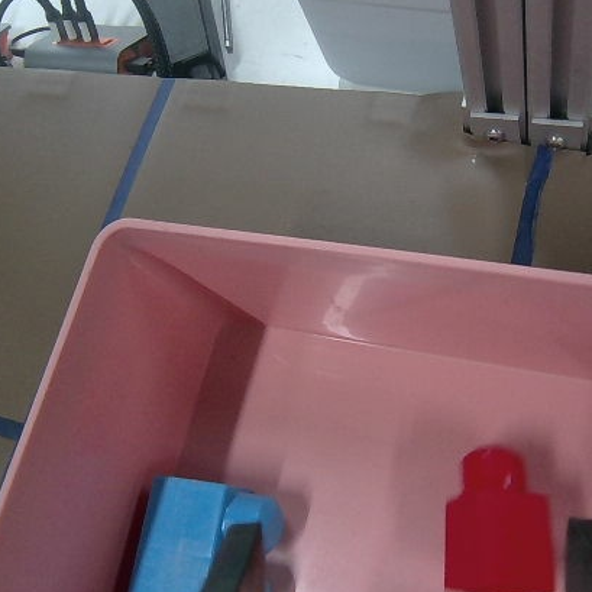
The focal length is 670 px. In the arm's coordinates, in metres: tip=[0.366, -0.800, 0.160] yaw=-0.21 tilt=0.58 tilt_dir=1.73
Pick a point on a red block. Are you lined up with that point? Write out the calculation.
Red block: at (497, 514)
Going straight down, the gripper lands at: (469, 575)
Gap right in the image ≈ 0.013 m
Gap up in the image ≈ 0.023 m
Image right, in the arm's axes = (cos(yaw), sin(yaw)) = (cos(-0.21), sin(-0.21)) = (0.978, -0.208)
Image up, in the arm's axes = (-sin(yaw), cos(yaw)) = (0.208, 0.978)
Move = gap right × image right + gap up × image up = 0.013 × (0.978, -0.208) + 0.023 × (0.208, 0.978) = (0.017, 0.020) m
New position = tip + move = (0.366, -0.800) + (0.017, 0.020) = (0.383, -0.780) m
Distance to move = √(0.017² + 0.020²) = 0.026 m
Lined up (within 0.02 m)? 0.026 ≥ 0.02, so no
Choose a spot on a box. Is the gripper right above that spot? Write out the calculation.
Box: at (326, 377)
Going straight down, the gripper lands at: (469, 575)
Gap right in the image ≈ -0.066 m
Gap up in the image ≈ 0.095 m
Image right, in the arm's axes = (cos(yaw), sin(yaw)) = (cos(-0.21), sin(-0.21)) = (0.978, -0.208)
Image up, in the arm's axes = (-sin(yaw), cos(yaw)) = (0.208, 0.978)
Move = gap right × image right + gap up × image up = -0.066 × (0.978, -0.208) + 0.095 × (0.208, 0.978) = (-0.045, 0.107) m
New position = tip + move = (0.366, -0.800) + (-0.045, 0.107) = (0.321, -0.693) m
Distance to move = √((-0.045)² + 0.107²) = 0.116 m
Lined up (within 0.02 m)? 0.116 ≥ 0.02, so no
